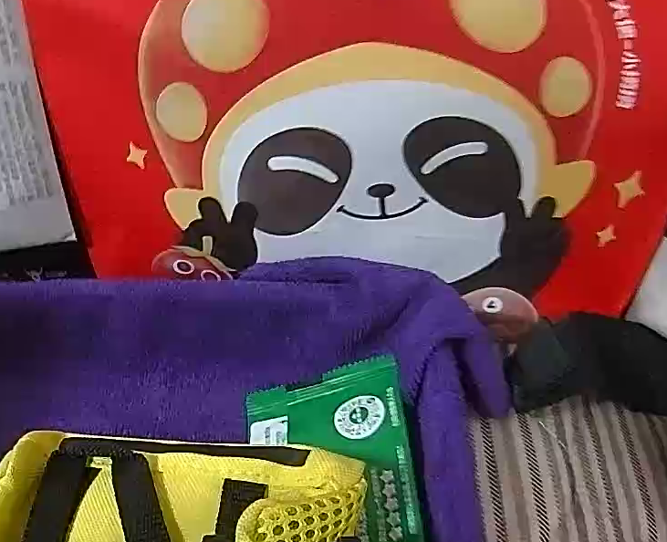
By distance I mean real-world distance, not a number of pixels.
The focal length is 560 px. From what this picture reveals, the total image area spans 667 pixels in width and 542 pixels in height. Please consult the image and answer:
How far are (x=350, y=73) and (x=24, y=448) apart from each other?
14.4 cm

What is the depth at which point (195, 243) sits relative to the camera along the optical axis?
20.1cm

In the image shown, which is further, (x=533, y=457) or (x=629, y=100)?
(x=533, y=457)

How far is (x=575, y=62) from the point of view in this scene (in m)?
0.156

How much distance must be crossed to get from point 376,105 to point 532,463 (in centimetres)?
13.4

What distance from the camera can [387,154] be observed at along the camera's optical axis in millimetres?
179

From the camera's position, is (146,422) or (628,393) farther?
(628,393)

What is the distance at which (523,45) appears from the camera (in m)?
0.155

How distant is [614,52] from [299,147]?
10.6 centimetres

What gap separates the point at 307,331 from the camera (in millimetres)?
194

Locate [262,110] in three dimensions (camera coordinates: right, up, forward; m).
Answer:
(-0.021, 0.051, 0.172)

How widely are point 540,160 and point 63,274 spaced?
185 mm

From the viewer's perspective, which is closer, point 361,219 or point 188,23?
point 188,23

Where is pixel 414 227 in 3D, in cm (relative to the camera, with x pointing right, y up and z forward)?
(2.8, 1.6, 19.5)

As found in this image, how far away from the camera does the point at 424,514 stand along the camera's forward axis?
14.7 centimetres

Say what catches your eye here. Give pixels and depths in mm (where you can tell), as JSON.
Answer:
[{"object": "purple towel", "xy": [106, 374], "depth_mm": 195}, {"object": "green packet", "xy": [361, 447]}]

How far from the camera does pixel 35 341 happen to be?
194mm

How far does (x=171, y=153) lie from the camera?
7.16 inches
